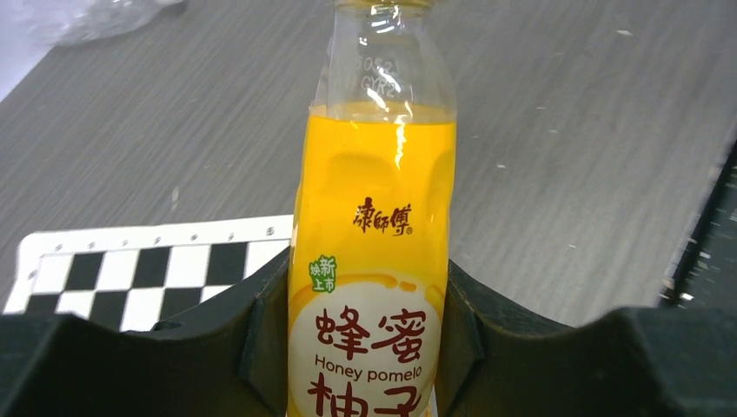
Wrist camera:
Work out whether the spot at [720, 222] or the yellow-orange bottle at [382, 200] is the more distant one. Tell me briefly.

The spot at [720, 222] is further away.

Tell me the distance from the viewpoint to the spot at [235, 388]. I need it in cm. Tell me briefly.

Looks like 7.2 centimetres.

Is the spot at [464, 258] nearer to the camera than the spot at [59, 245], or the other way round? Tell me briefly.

The nearer one is the spot at [464, 258].

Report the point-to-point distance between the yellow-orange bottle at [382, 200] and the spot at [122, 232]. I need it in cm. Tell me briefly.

Roughly 35.1 centimetres.

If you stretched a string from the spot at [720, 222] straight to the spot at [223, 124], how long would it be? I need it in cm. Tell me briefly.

I'd say 40.7 centimetres.

